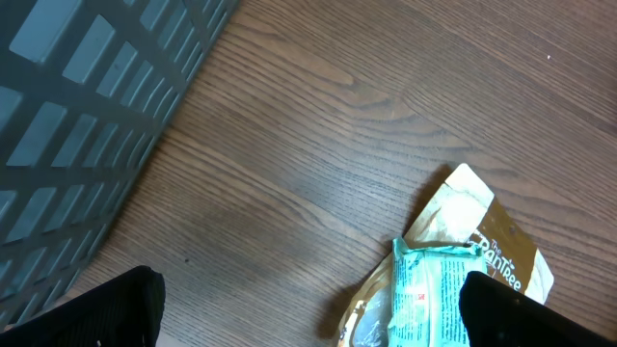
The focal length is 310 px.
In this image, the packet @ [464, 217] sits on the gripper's right.
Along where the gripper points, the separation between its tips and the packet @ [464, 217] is one hundred fifty-two millimetres.
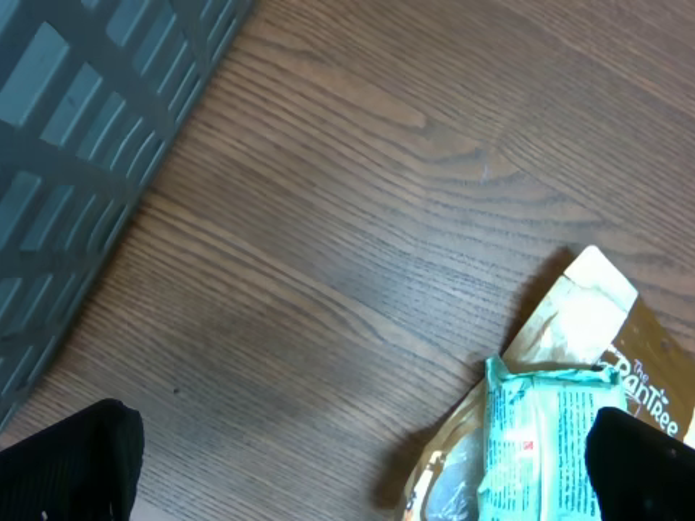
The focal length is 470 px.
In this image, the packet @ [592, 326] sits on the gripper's right.
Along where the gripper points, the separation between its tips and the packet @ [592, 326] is one hundred fifty-three millimetres.
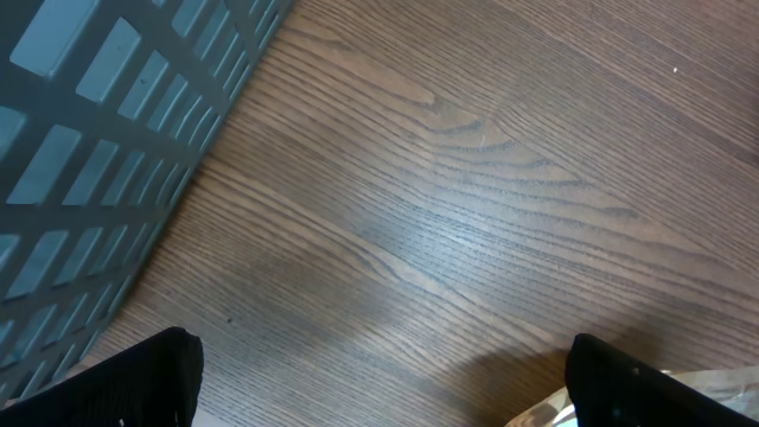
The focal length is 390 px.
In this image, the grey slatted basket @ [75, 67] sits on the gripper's left.
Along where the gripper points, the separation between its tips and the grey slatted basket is forty-six millimetres.
